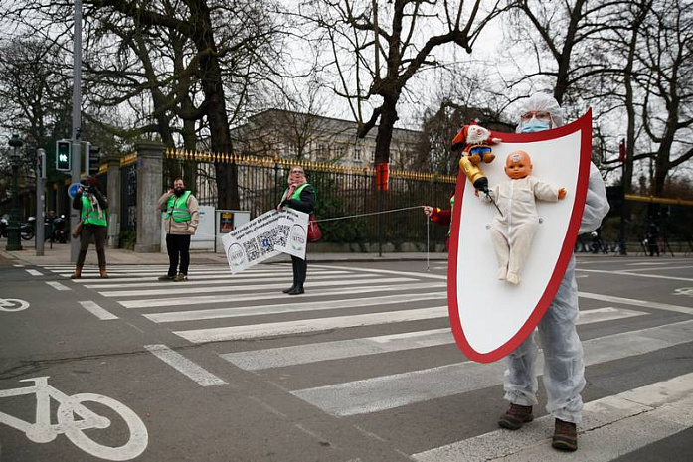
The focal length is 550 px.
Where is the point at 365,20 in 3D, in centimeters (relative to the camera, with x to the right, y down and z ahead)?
(73, -817, 2127)

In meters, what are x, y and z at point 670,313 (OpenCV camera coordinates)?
(4.81, 1.22, 8.14)

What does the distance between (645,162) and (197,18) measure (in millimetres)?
43260

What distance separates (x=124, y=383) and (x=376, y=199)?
1780 centimetres

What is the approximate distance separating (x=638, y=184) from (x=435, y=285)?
187ft

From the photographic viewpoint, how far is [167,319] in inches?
246

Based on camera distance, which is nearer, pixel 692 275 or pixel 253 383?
pixel 253 383

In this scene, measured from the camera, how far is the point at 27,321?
6.00 meters

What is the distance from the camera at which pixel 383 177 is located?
19.9 meters

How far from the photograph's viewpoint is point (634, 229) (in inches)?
1286

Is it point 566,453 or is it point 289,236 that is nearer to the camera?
point 566,453

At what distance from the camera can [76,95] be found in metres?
13.4

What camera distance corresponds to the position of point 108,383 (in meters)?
3.96

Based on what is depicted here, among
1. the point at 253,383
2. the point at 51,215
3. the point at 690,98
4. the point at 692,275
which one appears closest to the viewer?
the point at 253,383

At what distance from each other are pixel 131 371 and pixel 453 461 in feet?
8.62

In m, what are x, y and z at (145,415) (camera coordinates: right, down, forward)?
(-1.23, 1.13, 3.36)

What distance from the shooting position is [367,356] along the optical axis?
16.5 feet

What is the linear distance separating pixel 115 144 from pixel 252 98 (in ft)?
31.1

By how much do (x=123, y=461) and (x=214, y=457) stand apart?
44cm

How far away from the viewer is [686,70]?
2847cm

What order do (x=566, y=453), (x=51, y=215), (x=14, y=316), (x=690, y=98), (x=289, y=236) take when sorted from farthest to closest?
(x=690, y=98) → (x=51, y=215) → (x=289, y=236) → (x=14, y=316) → (x=566, y=453)

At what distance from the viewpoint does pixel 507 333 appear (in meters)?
3.14

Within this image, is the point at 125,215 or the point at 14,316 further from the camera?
the point at 125,215
